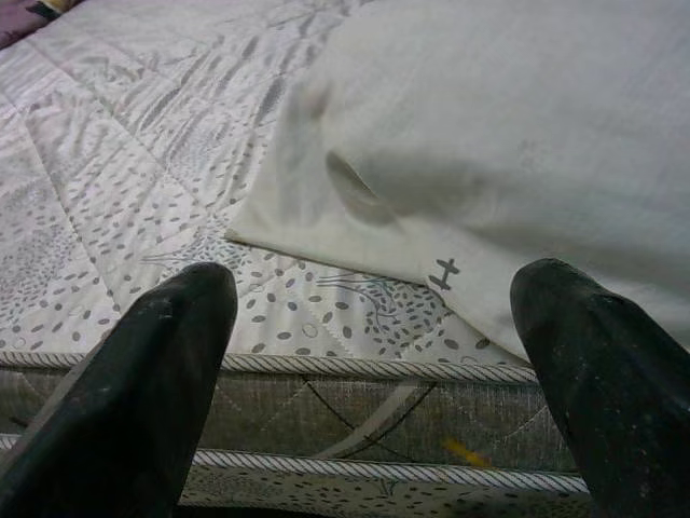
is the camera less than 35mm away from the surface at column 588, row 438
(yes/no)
No
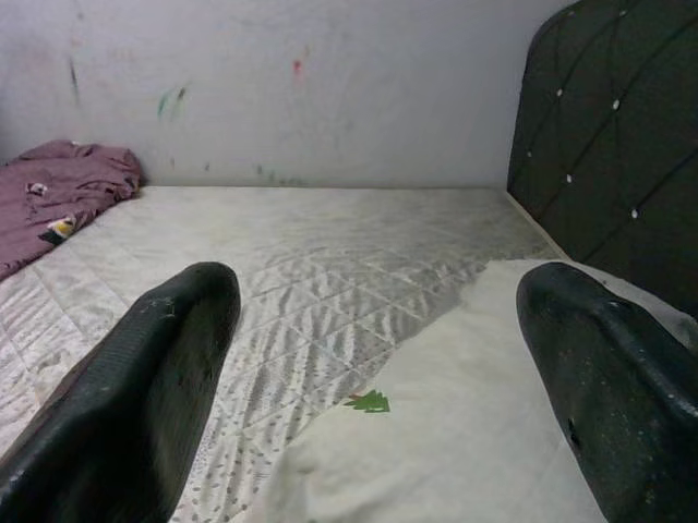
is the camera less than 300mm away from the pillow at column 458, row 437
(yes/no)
No
